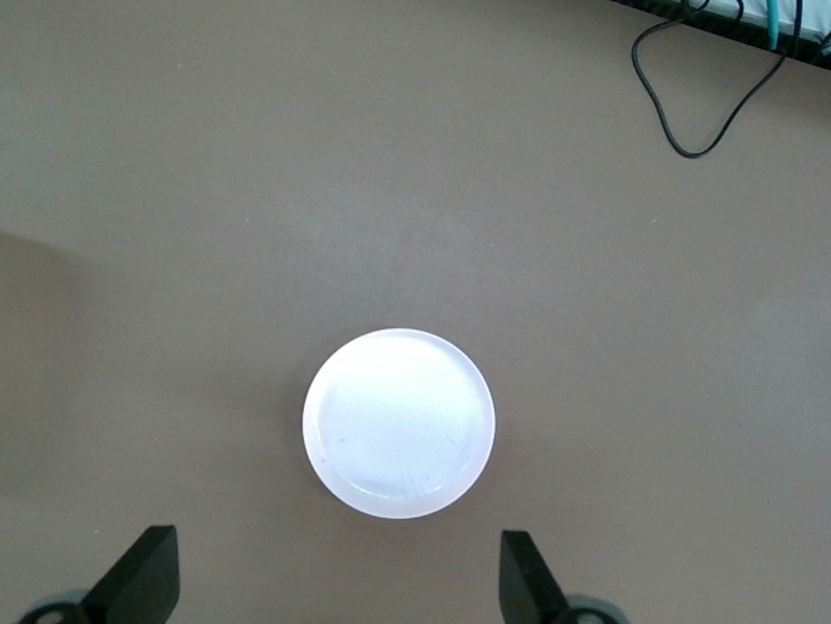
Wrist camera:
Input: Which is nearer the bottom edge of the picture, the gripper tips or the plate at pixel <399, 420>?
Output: the gripper tips
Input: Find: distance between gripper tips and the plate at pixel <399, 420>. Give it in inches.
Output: 14.9 inches
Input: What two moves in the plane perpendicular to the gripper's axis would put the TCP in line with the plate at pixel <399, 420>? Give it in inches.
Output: right: 1.3 inches, then down: 2.3 inches
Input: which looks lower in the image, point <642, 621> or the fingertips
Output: point <642, 621>
